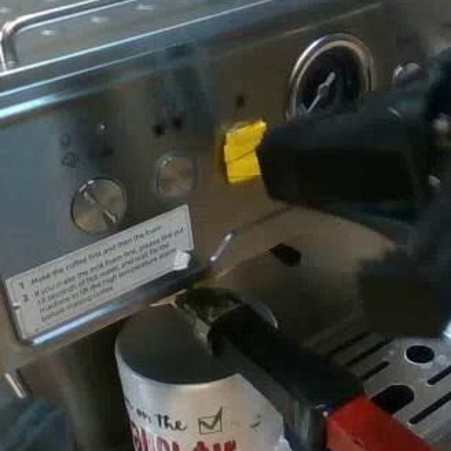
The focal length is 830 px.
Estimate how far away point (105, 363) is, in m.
0.447
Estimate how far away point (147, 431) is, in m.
0.408
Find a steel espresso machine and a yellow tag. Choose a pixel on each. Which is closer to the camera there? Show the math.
Steel espresso machine: at (47, 73), depth ≈ 24.5 cm
Yellow tag: at (242, 140), depth ≈ 30.2 cm
Comparison: 24.5 < 30.2
Answer: steel espresso machine
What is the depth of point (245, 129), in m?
0.301
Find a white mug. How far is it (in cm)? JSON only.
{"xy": [212, 450], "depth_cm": 40.6}
